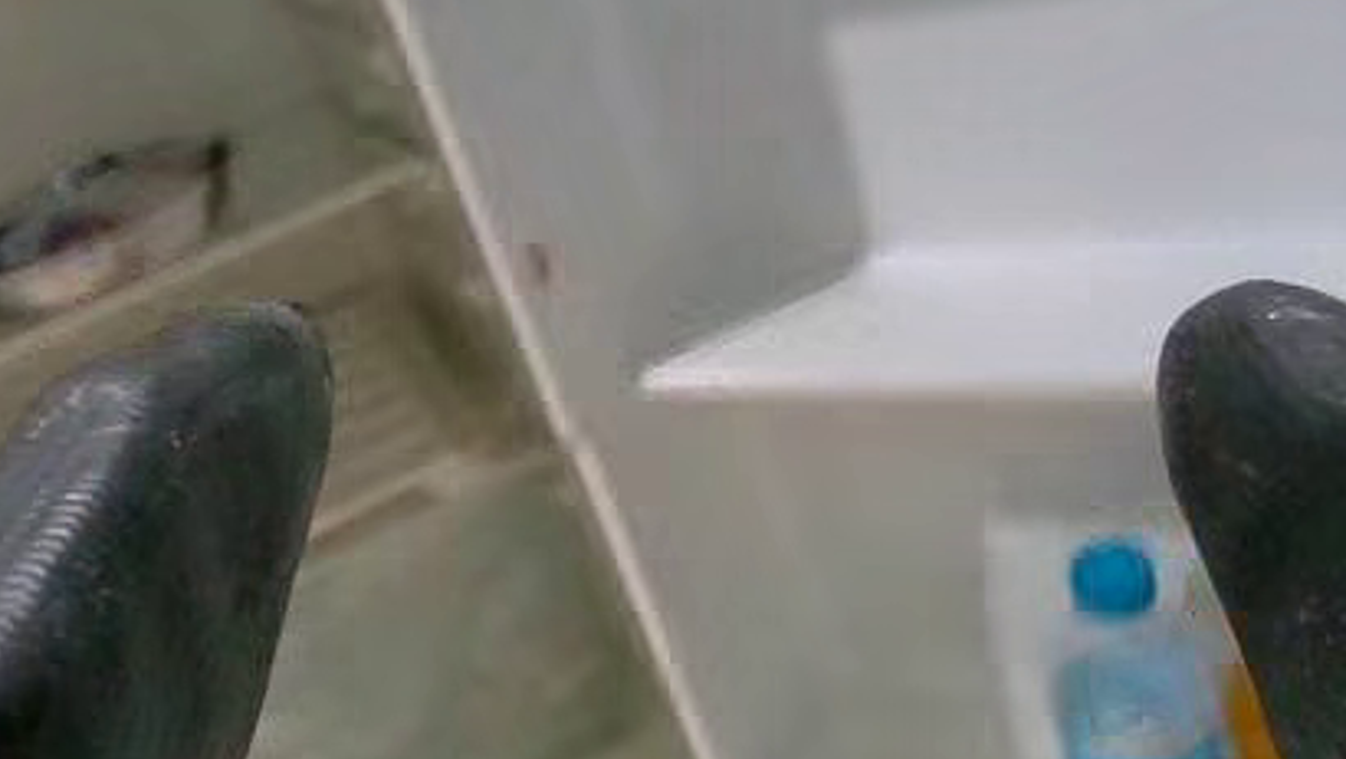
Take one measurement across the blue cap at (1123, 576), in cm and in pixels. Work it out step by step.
Physical size ≈ 3.0 cm
Edges: (1071, 576), (1153, 576)
Size in the image = 1153 - 1071 = 82 px
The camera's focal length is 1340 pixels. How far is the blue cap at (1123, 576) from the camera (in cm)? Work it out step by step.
Distance = focal length · physical size / size in the image = 1340 · 3.0 / 82 = 49.0 cm
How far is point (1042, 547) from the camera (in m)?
0.552
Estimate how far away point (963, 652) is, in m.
0.592
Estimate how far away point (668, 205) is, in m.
0.510
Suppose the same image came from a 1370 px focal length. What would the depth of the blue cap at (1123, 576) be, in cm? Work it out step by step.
Distance = focal length · physical size / size in the image = 1370 · 3.0 / 82 = 50.1 cm
